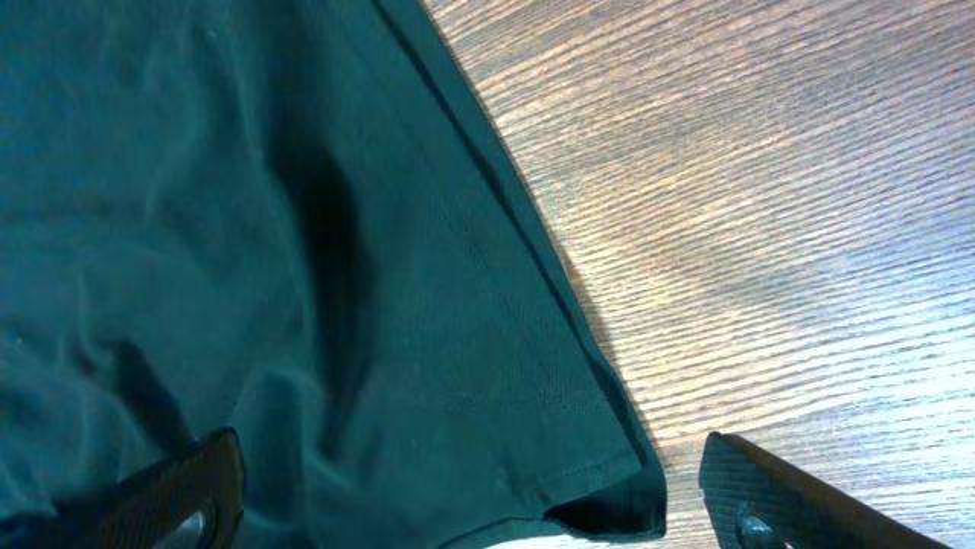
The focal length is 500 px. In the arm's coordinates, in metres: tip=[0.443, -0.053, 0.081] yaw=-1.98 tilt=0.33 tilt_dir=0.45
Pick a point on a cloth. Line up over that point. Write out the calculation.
Cloth: at (282, 276)
Spot straight below the gripper: (546, 314)
Error right in the image: about -0.114 m
Error up in the image: about 0.007 m
Image right, in the arm's axes = (cos(yaw), sin(yaw)) = (cos(-1.98), sin(-1.98)) = (-0.398, -0.917)
Image up, in the arm's axes = (-sin(yaw), cos(yaw)) = (0.917, -0.398)
Move = error right * image right + error up * image up = -0.114 * (-0.398, -0.917) + 0.007 * (0.917, -0.398) = (0.052, 0.102) m
Goal = tip + move = (0.443, -0.053) + (0.052, 0.102) = (0.495, 0.049) m
Length of the move = sqrt(0.052^2 + 0.102^2) = 0.114 m
Lined up before moving (within 0.02 m)? 0.114 >= 0.02, so no
